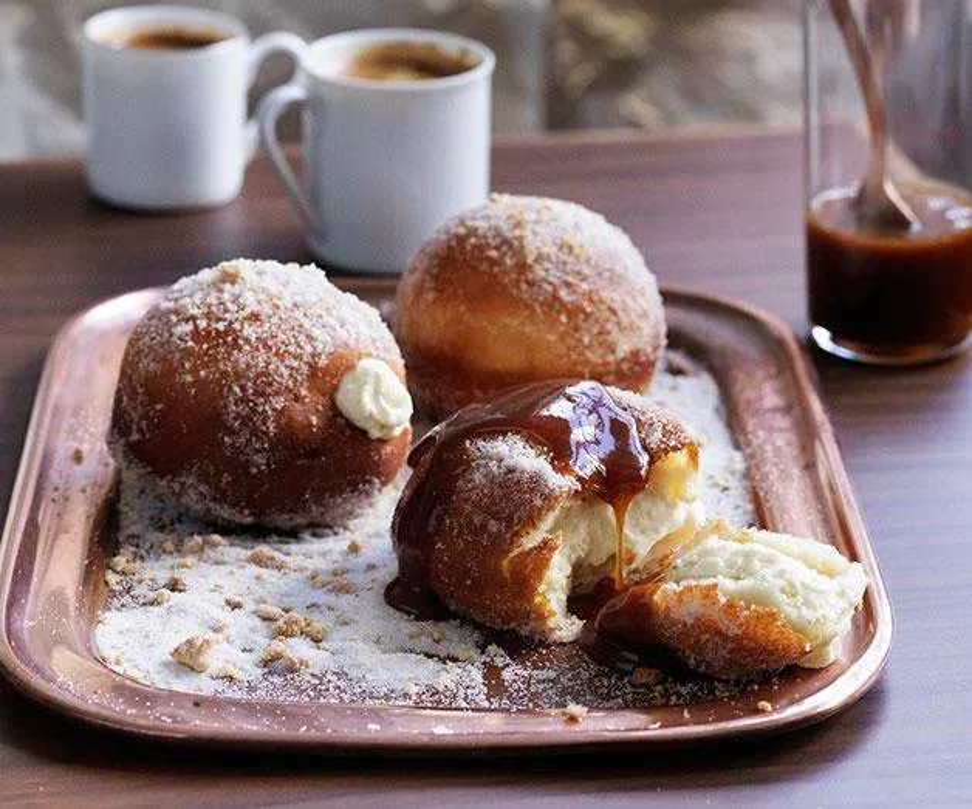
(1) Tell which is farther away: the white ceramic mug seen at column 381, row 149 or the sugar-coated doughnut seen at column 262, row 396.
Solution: the white ceramic mug
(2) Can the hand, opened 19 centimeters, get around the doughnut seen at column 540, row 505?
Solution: Yes
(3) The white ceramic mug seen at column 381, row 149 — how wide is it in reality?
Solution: About 8.4 centimeters across.
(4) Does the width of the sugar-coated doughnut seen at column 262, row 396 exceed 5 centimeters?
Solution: Yes
